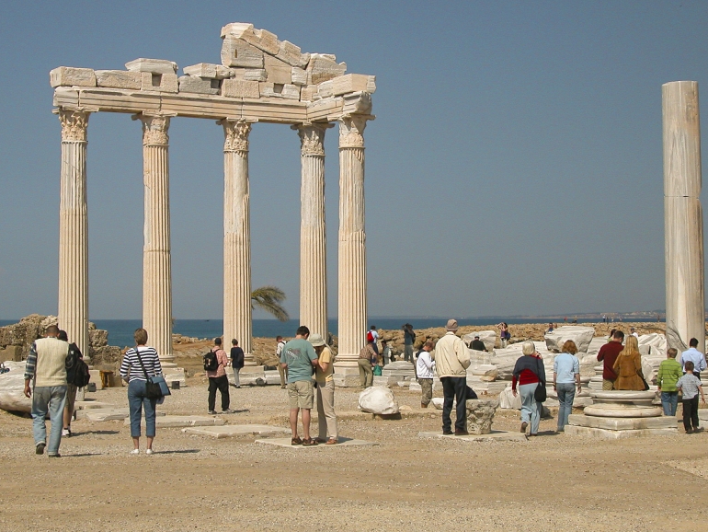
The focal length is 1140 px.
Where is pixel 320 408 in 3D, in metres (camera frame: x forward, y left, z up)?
(16.11, 0.47, -2.00)

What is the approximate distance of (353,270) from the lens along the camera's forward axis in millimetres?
29673

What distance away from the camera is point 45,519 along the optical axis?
10088mm

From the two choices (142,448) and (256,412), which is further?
(256,412)

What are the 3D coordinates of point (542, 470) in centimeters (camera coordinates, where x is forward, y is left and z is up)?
(1329, -220, -238)

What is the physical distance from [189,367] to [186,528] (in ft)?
96.7

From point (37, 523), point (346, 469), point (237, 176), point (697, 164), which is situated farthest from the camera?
point (237, 176)

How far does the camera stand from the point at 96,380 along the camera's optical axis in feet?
93.9

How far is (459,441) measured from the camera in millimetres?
16286

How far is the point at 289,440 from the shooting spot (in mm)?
16364

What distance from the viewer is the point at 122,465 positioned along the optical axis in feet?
44.5

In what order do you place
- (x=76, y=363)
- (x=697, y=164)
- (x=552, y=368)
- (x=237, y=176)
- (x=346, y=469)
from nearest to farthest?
1. (x=346, y=469)
2. (x=76, y=363)
3. (x=697, y=164)
4. (x=552, y=368)
5. (x=237, y=176)

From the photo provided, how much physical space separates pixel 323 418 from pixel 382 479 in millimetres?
3811

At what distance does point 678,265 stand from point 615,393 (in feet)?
13.4

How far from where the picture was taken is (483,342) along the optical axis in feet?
126

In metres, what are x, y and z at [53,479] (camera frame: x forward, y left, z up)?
(12.45, 3.27, -2.32)

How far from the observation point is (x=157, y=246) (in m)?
29.7

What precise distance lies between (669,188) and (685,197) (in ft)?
1.13

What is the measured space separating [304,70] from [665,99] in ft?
41.2

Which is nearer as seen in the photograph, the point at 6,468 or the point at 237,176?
the point at 6,468

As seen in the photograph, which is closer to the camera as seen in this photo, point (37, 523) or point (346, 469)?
point (37, 523)

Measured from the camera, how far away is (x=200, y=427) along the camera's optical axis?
1842cm

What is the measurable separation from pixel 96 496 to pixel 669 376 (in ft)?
34.1
